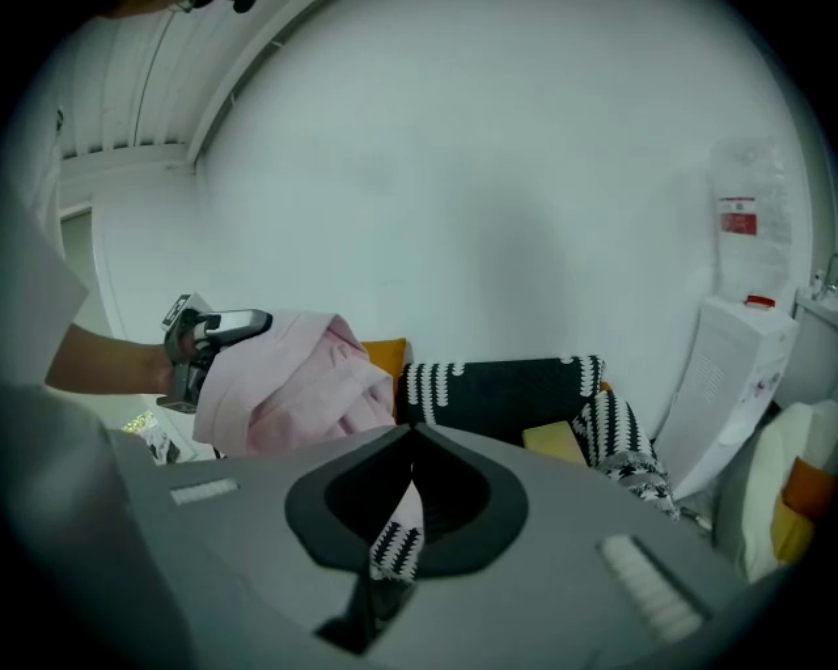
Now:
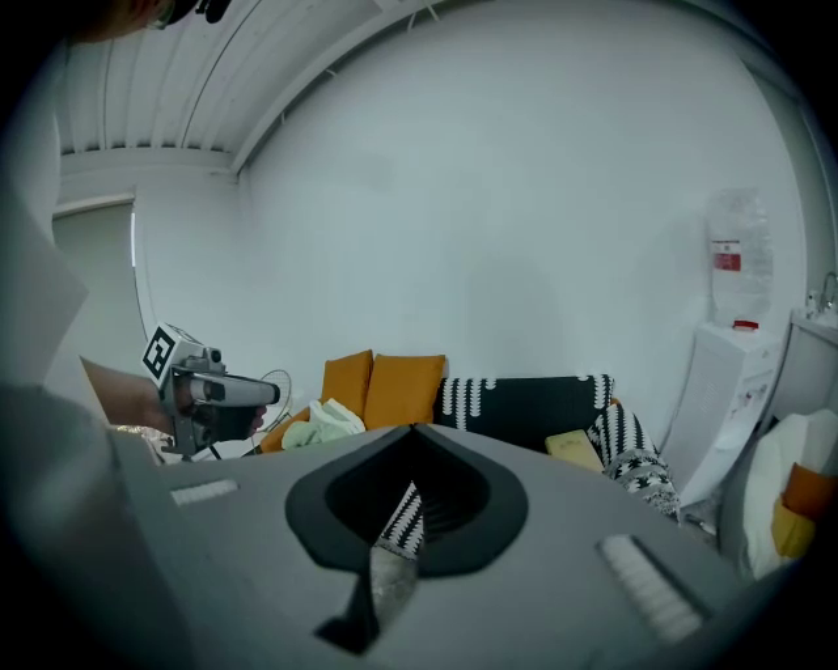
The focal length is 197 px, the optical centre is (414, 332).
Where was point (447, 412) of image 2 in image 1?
[412, 402]
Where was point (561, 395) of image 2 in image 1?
[541, 381]
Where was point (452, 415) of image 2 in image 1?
[418, 405]
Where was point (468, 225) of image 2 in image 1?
[418, 183]
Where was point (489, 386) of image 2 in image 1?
[456, 372]
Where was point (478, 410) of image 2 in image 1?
[445, 399]
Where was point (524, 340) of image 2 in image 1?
[495, 317]
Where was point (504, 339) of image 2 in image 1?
[471, 317]
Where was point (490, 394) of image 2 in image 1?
[458, 381]
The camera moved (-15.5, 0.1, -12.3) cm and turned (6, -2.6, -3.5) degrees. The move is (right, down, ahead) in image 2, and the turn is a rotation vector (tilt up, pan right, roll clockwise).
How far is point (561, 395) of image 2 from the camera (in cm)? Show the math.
Match in image 1: (541, 381)
Lens distortion: too large to triangulate
Depth ~ 71.4 cm
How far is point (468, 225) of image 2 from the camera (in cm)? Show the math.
Match in image 1: (418, 183)
Lens distortion: too large to triangulate
Depth ~ 76.7 cm
